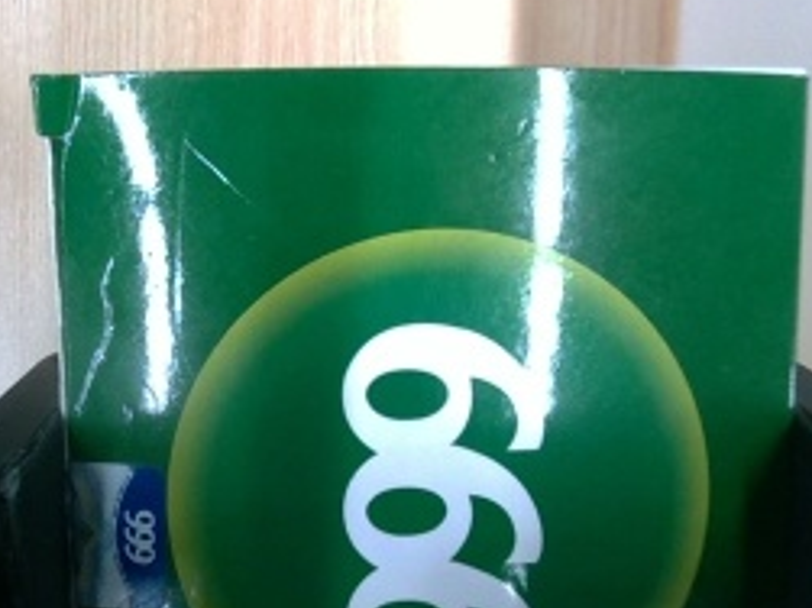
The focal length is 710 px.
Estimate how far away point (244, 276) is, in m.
0.061
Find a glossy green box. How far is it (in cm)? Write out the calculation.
Position in the image: (425, 279)
Opposite edges: (64, 393), (789, 396)
Size in pixels = √((789 - 64)² + (396 - 393)²) = 725 px
Physical size ≈ 6.6 cm
Distance from the camera = focal length · physical size / size in pixels = 710 · 6.6 / 725 = 6.5 cm
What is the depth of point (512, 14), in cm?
20.5
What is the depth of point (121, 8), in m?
0.196
